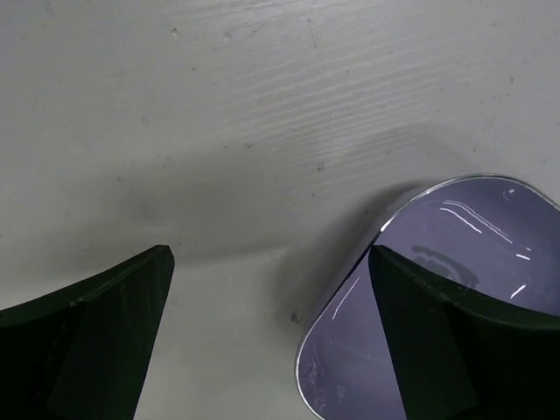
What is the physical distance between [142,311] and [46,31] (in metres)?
0.11

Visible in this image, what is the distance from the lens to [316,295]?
7.12 inches

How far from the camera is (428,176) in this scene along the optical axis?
0.541ft

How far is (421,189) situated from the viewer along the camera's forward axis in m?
0.17

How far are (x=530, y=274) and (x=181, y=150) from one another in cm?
19.0

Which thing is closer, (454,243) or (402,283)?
(402,283)

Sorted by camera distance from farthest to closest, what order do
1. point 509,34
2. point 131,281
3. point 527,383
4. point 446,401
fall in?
point 509,34
point 131,281
point 446,401
point 527,383

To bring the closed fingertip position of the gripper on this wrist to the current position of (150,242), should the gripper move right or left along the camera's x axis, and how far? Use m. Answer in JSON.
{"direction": "left", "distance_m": 0.056}

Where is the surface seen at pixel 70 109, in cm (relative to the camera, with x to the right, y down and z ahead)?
(-8.4, -4.2, 13.5)

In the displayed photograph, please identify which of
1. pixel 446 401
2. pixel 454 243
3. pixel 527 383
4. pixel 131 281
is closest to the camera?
pixel 527 383

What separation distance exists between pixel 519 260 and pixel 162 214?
0.18 m

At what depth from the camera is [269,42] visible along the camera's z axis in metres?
0.14

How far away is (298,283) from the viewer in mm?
177

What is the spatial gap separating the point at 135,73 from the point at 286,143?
2.63 inches

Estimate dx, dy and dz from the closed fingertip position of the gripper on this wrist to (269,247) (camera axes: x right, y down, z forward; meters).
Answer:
(0.000, 0.000, 0.018)

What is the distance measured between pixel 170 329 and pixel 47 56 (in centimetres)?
13.3

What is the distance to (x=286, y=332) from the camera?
0.614 ft

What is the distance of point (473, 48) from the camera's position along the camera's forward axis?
0.15 meters

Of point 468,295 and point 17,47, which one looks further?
point 17,47

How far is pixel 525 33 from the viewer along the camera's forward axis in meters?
0.15

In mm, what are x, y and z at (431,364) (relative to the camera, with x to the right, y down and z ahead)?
(41, 41, 92)

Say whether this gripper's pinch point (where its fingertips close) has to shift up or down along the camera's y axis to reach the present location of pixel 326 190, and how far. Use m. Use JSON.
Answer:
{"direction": "up", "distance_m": 0.028}

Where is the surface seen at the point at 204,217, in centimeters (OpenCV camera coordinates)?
(-3.6, 0.1, 15.8)

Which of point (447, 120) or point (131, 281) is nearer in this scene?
point (131, 281)

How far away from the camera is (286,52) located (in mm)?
138

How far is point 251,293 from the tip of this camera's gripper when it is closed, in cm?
3.7

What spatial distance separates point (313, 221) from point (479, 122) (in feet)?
0.30
